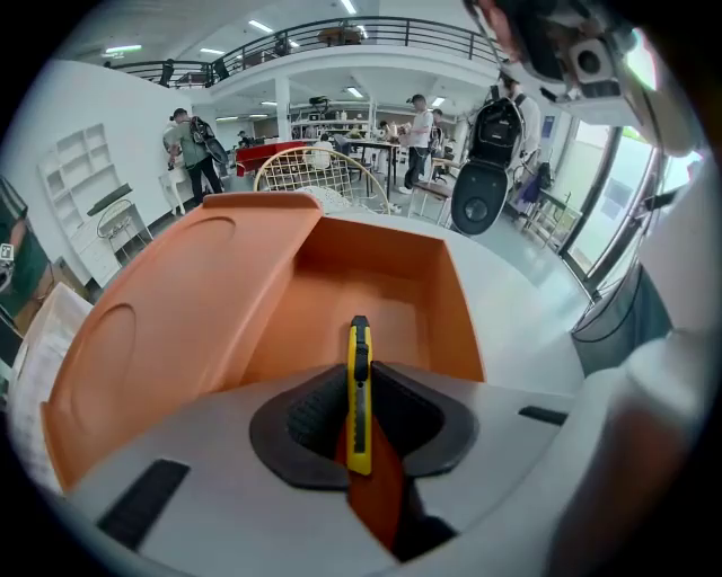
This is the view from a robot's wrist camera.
Could you tell me how far apart the surface at (212, 283) and the yellow utility knife at pixel (359, 378) really are? A rough figure will do. (Use "None" if it's out of view.) -> Just about 10 centimeters.
